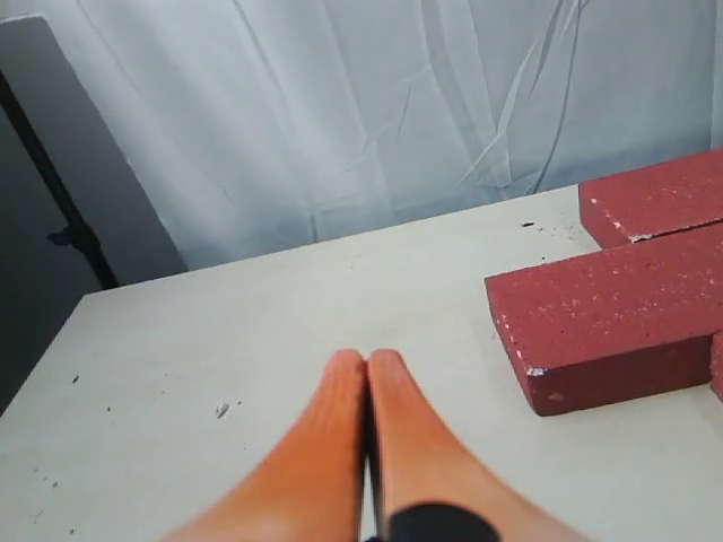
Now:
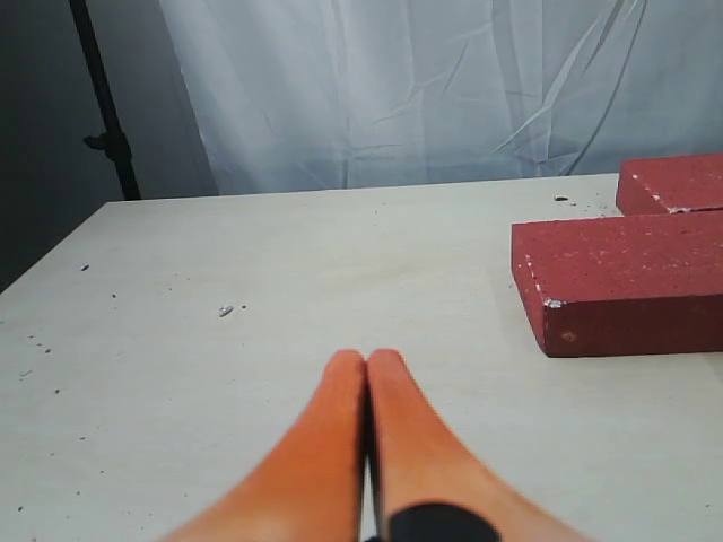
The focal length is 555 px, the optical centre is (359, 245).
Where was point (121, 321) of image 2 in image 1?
[120, 439]
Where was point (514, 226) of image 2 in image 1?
[487, 280]
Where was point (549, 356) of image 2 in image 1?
[541, 415]
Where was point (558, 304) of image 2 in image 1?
[540, 371]
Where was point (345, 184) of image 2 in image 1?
[315, 238]
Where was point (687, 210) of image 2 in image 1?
[648, 237]
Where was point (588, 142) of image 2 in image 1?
[547, 161]
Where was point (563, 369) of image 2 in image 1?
[556, 429]
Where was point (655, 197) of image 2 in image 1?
[616, 224]
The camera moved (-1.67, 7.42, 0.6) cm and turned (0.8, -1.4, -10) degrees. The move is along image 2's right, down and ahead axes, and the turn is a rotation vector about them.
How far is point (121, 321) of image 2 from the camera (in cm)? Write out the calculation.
Match in image 1: (120, 439)
Lens distortion: small
With the camera's turn undone = (120, 439) rotated by (-0.8, 1.4, 10) degrees = (104, 402)
Disparity in y = 402 - 321 = 81 px
Pixels from centre = 402 - 245 = 157 px
Depth = (focal length * move down - pixels from centre * move ahead) / disparity = (555 * 7.42 - 157 * 0.6) / 81 = (4118.1 - 94.2) / 81 = 4023.9 / 81 = 49.7 cm
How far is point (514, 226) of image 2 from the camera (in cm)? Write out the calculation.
Match in image 1: (487, 280)
Lens distortion: small
With the camera's turn undone = (487, 280) rotated by (-0.8, 1.4, 10) degrees = (493, 311)
Disparity in y = 311 - 226 = 85 px
Pixels from centre = 311 - 245 = 66 px
Depth = (focal length * move down - pixels from centre * move ahead) / disparity = (555 * 7.42 - 66 * 0.6) / 85 = (4118.1 - 39.6) / 85 = 4078.5 / 85 = 48.0 cm
